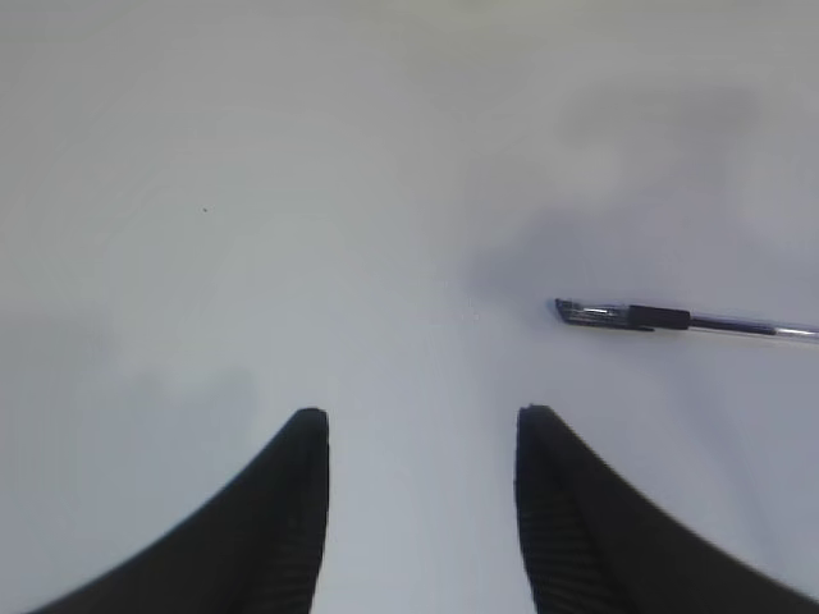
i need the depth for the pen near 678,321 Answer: 0.330 m
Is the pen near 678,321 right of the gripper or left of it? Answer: right
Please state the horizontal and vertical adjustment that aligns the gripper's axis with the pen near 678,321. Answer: right 0.137 m; down 0.063 m
